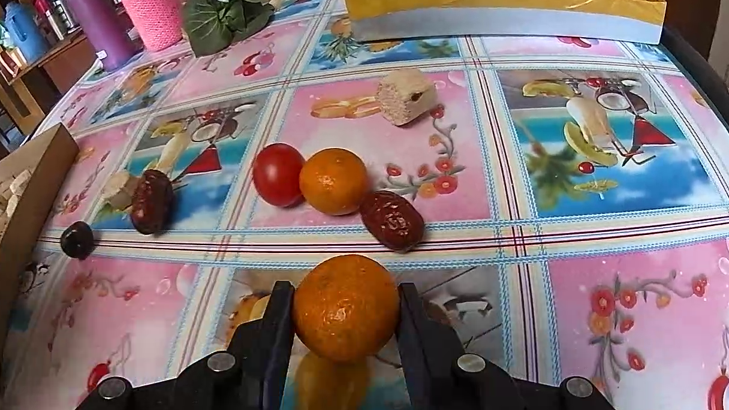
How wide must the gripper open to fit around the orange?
35 mm
